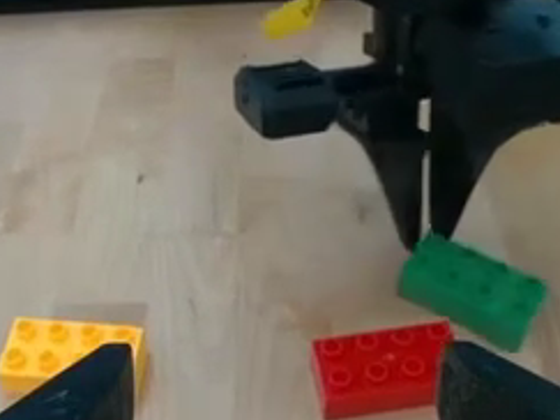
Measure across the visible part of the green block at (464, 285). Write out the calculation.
Actual size ≈ 6.2 cm
Opposite edges: (411, 257), (532, 320)
Size in the image = √((532 - 411)² + (320 - 257)²) = 136 px
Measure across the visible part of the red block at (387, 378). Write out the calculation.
Actual size ≈ 3.5 cm
Opposite edges: (380, 332), (392, 409)
Size in the image = √((392 - 380)² + (409 - 332)²) = 78 px
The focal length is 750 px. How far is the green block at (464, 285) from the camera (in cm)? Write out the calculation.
Distance = focal length × actual size / size in the image = 750 × 6.2 / 136 = 34.2 cm
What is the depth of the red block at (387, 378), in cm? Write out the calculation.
Distance = focal length × actual size / size in the image = 750 × 3.5 / 78 = 33.7 cm
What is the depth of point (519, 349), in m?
0.350
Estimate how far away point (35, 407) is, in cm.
8.4
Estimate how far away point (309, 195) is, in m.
0.426
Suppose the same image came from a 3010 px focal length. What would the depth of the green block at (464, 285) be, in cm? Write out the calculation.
Distance = focal length × actual size / size in the image = 3010 × 6.2 / 136 = 137.2 cm
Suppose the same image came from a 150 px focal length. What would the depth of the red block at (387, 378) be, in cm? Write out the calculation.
Distance = focal length × actual size / size in the image = 150 × 3.5 / 78 = 6.7 cm
